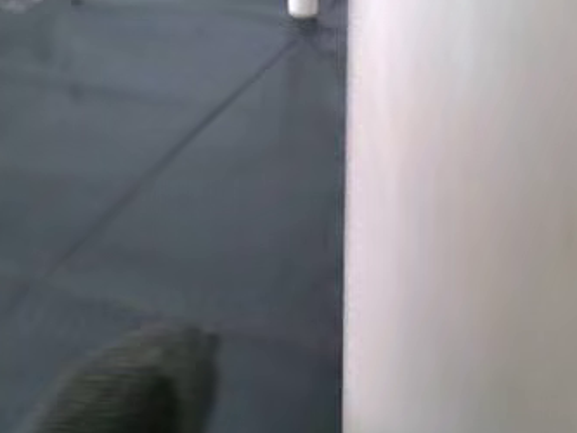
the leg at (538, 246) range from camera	57 millimeters
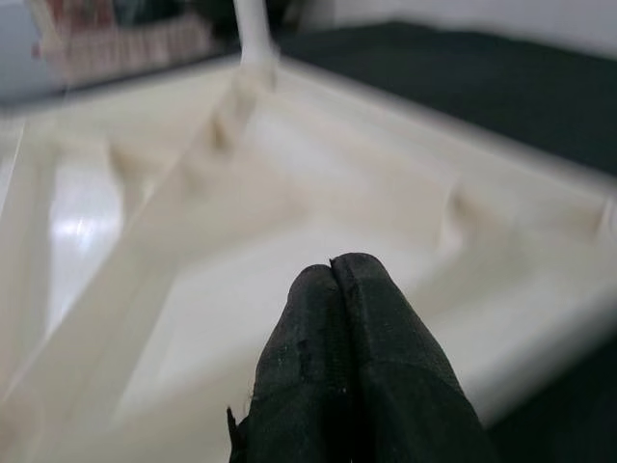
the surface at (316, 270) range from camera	87 millimeters
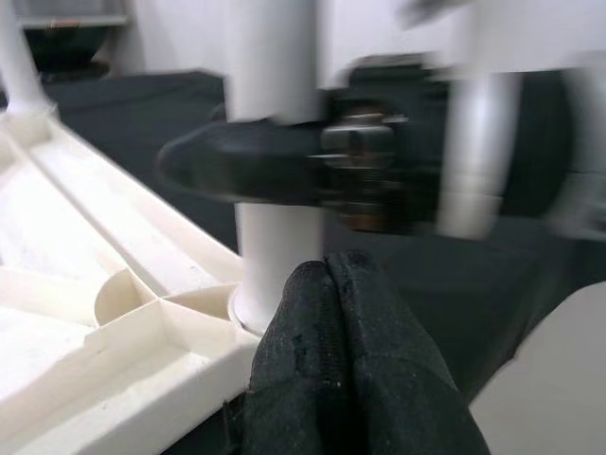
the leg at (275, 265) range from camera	155 millimeters
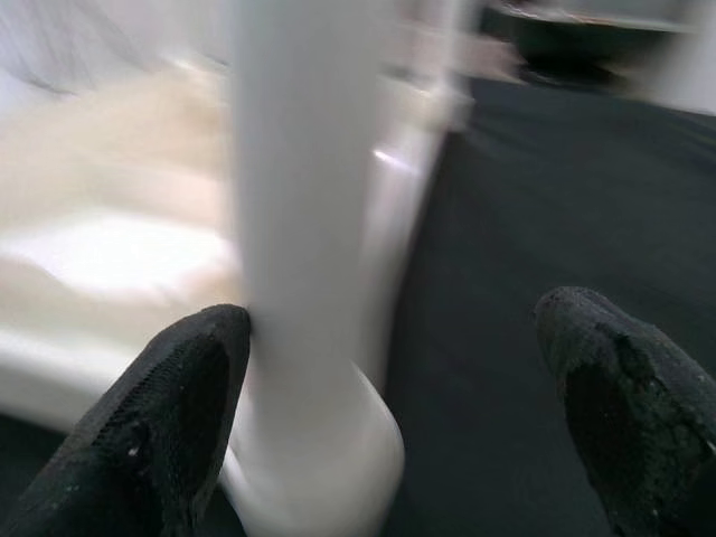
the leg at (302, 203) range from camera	81 millimeters
